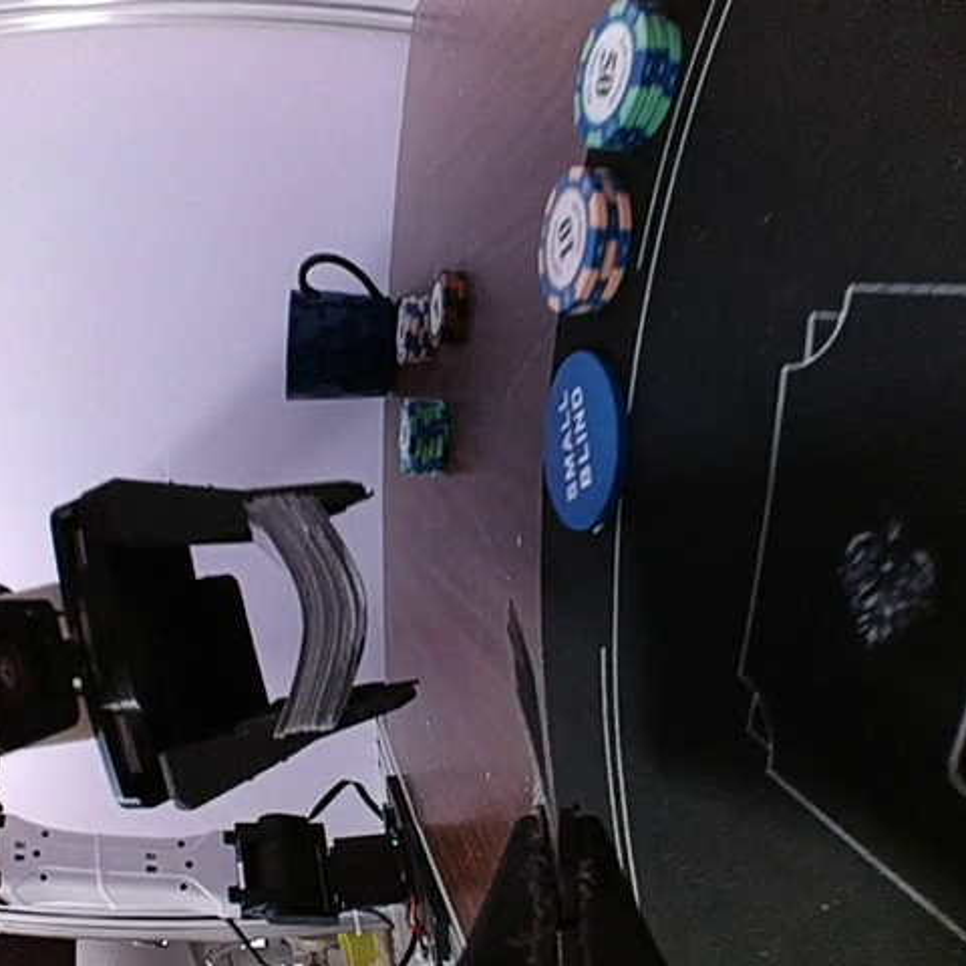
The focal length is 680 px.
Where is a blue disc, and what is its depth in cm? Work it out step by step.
Position in the image: (586, 433)
Edge pixels: (586, 351), (586, 530)
Apparent size = 530 − 351 = 179 px
True size ≈ 4.8 cm
Depth = focal length × true size / apparent size = 680 × 4.8 / 179 = 18.2 cm
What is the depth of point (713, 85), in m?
0.127
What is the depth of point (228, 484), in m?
0.602
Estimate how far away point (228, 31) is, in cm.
52.6
